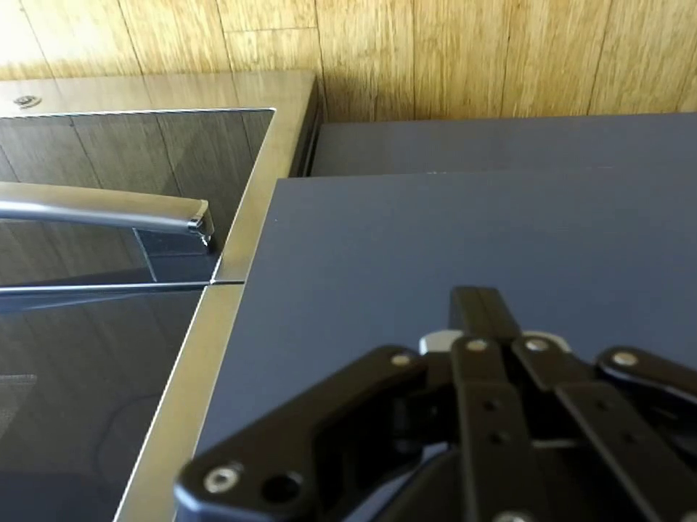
1. Where along the depth axis is pixel (x=252, y=248), counting from the camera? Give it in inches. Digits only.
16.9
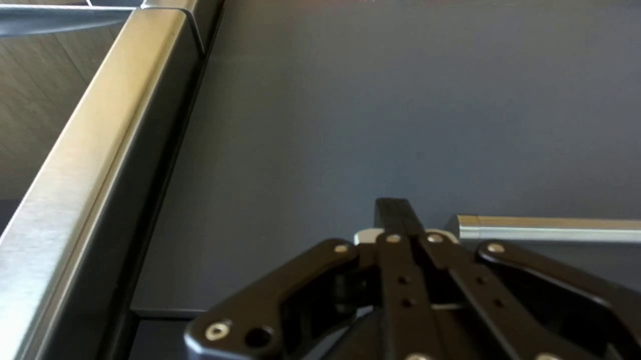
2. Where along the depth axis is pixel (x=292, y=246), counting from the camera? Give it in inches. Digits only.
8.4
